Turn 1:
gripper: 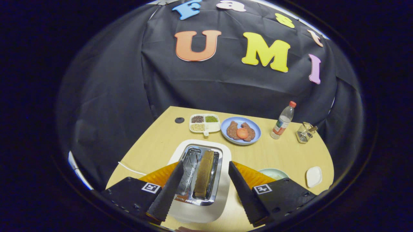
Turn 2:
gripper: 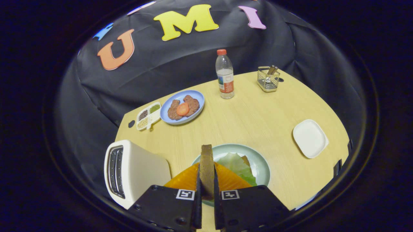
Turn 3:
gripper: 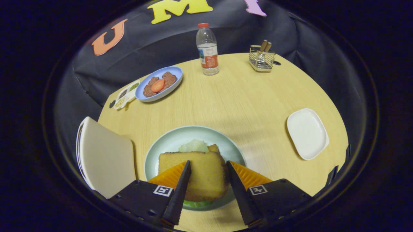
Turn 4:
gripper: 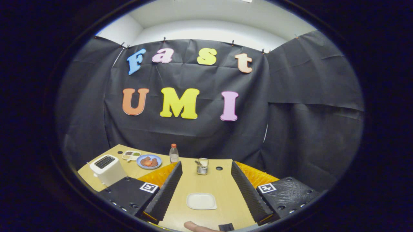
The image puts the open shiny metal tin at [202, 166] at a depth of 0.61 metres.
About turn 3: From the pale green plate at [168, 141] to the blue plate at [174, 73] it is 0.34 metres.
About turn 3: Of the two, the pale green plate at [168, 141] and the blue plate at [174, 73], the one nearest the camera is the pale green plate.
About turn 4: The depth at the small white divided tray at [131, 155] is 0.63 metres.
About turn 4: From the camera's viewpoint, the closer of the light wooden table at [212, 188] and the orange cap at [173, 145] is the light wooden table.
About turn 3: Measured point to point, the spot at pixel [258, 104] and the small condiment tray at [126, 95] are 0.54 metres apart.
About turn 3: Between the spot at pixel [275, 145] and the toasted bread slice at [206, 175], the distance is 0.16 metres.
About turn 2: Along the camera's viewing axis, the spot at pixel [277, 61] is 0.62 metres out.
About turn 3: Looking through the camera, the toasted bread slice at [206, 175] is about 0.12 metres away.
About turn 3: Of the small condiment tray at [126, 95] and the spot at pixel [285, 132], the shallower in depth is the spot at pixel [285, 132].
